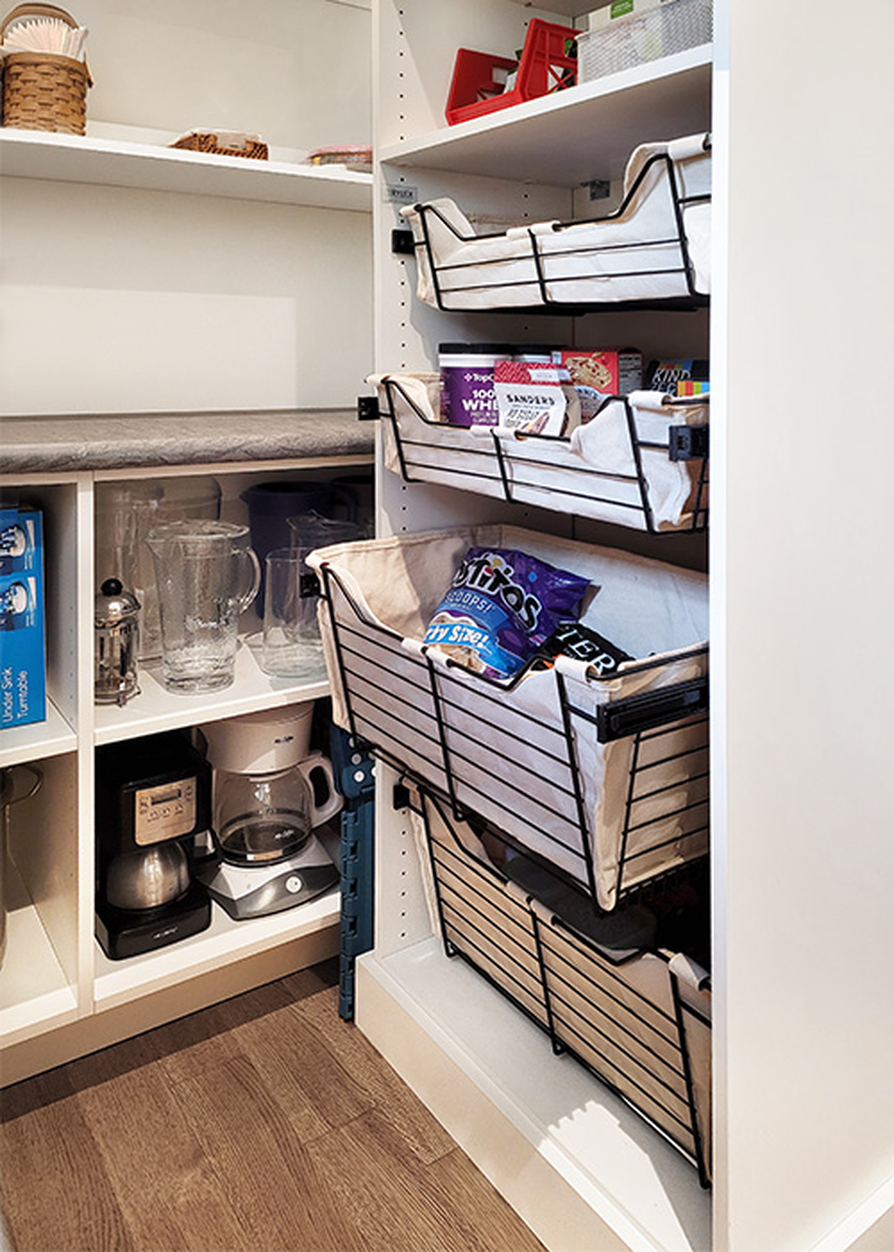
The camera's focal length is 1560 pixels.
<question>What's the biggest dimension of the black coffee maker at (x=151, y=843)? I need it in m.</question>
<answer>0.32</answer>
<question>The clear glass pitcher at (x=202, y=600) length? I need it in m.</question>
<answer>0.25</answer>
<question>how far away is the black coffee maker at (x=151, y=843) from the camera in this shot
I need it in m.</question>
<answer>2.26</answer>
<question>I'd like the distance from the camera to the red plastic bin. I need it in m.</question>
<answer>1.97</answer>
